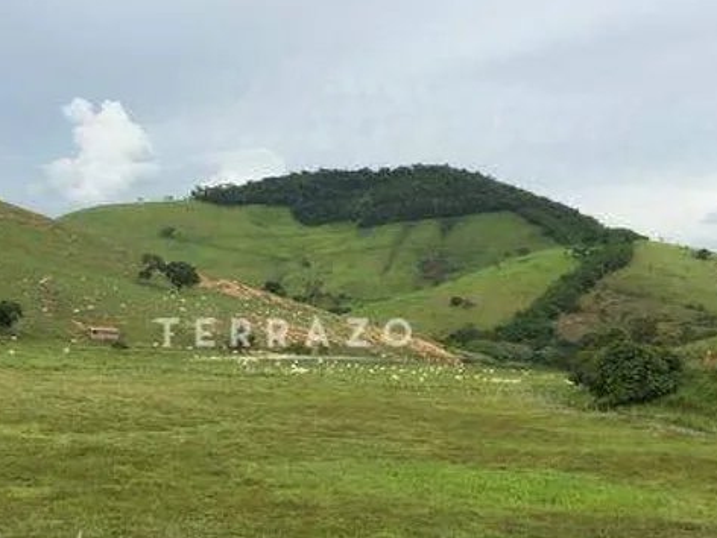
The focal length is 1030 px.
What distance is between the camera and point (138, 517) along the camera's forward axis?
27689mm

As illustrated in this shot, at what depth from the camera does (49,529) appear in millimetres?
25266

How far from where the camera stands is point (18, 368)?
77.4 m

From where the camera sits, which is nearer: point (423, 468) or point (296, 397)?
point (423, 468)

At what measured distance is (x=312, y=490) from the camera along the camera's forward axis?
34153 millimetres

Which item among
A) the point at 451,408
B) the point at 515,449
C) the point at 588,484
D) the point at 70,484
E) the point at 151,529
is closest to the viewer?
the point at 151,529

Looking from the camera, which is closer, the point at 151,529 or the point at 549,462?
the point at 151,529

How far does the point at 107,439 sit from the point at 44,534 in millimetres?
19241

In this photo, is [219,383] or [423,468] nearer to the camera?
[423,468]

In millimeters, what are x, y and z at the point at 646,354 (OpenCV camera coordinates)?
(19918, 6065, 73234)

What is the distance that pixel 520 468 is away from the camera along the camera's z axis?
138ft

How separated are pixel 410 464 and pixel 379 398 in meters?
31.6

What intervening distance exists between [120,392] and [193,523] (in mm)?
38998

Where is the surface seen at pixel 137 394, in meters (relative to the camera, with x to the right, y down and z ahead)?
(-14.10, 8.00, 64.72)

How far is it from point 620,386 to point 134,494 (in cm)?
4787

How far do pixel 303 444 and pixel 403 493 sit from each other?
12.1 metres

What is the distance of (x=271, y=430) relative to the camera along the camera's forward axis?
50308mm

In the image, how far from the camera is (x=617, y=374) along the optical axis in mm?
72668

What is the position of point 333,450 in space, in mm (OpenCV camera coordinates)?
(-1090, 7876, 44333)

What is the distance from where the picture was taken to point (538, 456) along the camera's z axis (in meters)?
46.4

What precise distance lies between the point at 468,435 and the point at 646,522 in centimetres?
2241

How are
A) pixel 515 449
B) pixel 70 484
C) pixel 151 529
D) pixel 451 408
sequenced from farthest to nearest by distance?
pixel 451 408 > pixel 515 449 > pixel 70 484 > pixel 151 529

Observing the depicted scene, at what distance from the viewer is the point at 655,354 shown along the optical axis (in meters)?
73.7
